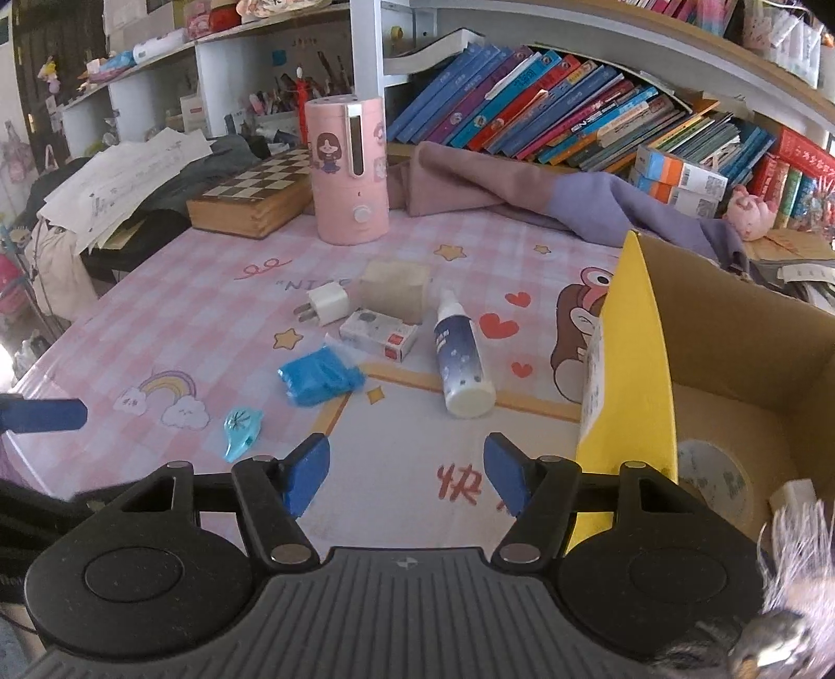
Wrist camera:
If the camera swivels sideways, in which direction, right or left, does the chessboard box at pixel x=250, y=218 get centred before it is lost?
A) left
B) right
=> A
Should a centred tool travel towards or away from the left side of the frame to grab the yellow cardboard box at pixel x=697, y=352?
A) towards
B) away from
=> B
